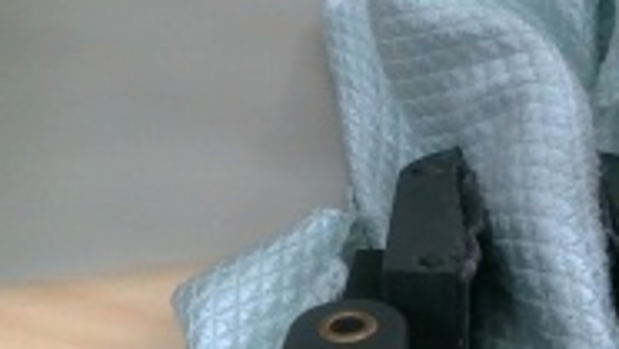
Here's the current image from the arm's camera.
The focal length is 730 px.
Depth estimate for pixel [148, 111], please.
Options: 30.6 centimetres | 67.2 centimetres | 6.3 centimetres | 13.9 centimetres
13.9 centimetres
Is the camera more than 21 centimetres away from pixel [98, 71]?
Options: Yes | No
No
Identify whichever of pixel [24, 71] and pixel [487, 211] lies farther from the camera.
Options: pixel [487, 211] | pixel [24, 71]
pixel [24, 71]
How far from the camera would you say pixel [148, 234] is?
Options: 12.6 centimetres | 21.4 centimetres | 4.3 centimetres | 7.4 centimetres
12.6 centimetres
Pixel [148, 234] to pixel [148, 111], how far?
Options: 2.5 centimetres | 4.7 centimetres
2.5 centimetres
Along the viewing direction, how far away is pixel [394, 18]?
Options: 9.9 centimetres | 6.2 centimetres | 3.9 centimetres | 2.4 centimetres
9.9 centimetres
